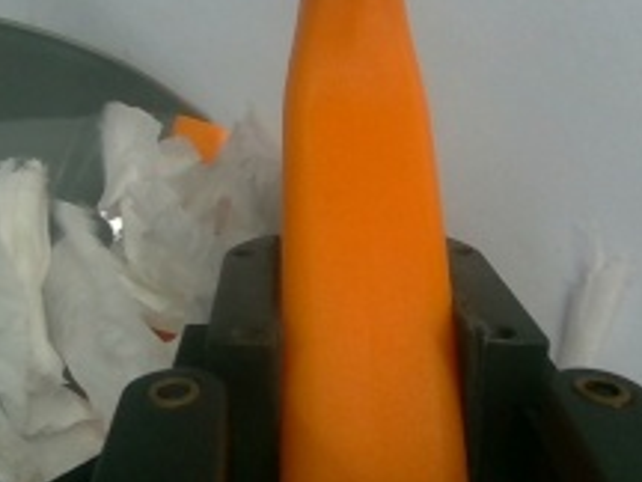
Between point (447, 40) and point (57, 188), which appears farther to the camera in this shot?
point (447, 40)

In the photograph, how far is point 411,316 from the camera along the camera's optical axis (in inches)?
3.37

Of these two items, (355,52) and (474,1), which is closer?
(355,52)

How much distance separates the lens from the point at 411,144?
100mm

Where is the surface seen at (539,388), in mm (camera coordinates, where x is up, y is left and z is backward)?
(-18, -26, -77)

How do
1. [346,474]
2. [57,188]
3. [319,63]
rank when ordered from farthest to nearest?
1. [57,188]
2. [319,63]
3. [346,474]

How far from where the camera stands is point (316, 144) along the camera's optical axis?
0.10 metres

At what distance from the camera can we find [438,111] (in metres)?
0.19

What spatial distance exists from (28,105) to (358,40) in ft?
0.36

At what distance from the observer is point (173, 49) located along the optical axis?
0.19 meters

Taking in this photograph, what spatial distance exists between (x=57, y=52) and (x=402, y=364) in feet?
0.48

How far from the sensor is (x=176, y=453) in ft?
0.20

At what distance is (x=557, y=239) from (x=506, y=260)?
1.6 centimetres

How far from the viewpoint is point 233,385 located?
0.08m

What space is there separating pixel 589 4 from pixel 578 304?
0.11 m

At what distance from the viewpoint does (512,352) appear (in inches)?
3.03

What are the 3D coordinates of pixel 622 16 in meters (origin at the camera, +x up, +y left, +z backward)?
(0.074, -0.099, -0.218)

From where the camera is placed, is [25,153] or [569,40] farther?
[569,40]

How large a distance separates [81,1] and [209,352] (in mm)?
165

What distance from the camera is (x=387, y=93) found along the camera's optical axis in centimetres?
10.6

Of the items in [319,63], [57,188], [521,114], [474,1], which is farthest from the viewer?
[474,1]

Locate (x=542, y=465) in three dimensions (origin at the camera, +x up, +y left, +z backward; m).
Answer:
(-0.026, -0.025, -0.075)
